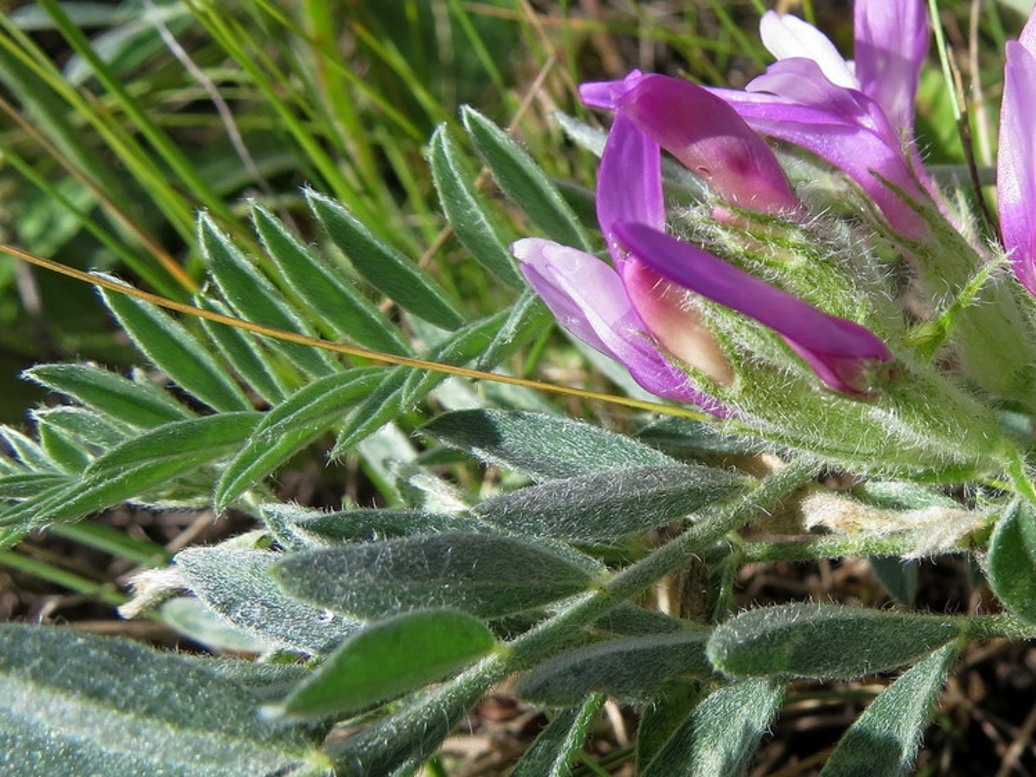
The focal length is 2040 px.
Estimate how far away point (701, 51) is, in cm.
21.7
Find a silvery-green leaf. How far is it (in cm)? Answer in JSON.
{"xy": [436, 575], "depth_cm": 10.9}
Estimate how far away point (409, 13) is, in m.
0.22
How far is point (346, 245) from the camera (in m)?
0.14
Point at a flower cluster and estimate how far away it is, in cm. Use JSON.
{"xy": [876, 175], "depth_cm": 12.0}
